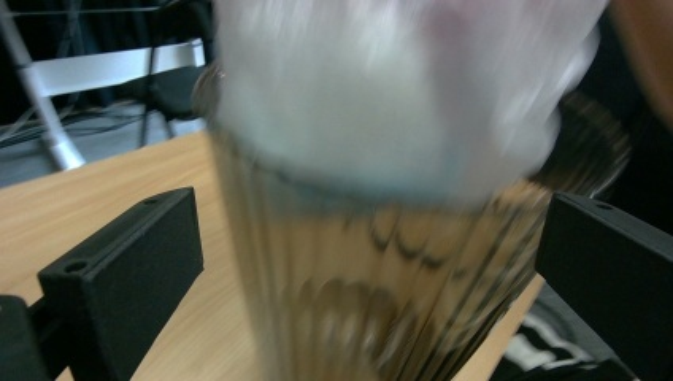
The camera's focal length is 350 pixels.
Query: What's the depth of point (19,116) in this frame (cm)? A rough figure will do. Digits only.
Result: 169
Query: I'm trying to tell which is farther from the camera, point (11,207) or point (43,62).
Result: point (43,62)
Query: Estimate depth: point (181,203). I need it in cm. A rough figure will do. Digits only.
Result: 8
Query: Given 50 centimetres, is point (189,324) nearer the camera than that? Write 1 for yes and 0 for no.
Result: 1
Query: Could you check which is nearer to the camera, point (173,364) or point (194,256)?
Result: point (194,256)
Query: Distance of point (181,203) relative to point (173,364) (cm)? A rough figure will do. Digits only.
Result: 29
